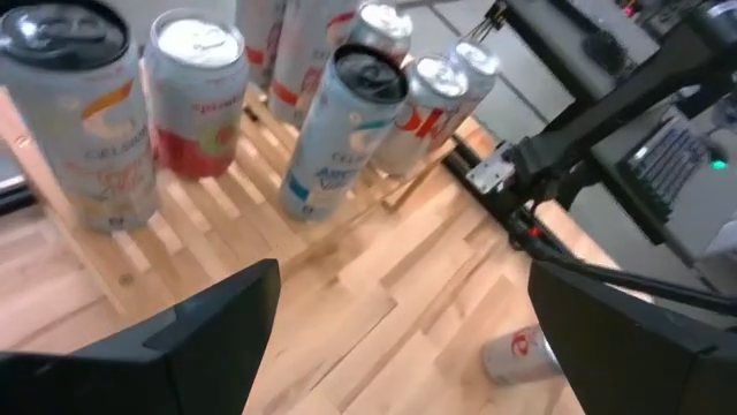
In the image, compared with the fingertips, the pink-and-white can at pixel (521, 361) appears lower.
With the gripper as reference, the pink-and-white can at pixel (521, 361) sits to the right.
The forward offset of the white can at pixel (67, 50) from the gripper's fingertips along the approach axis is 3.1 inches.
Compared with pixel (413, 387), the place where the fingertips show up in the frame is higher.
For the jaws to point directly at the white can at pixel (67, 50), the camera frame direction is up.
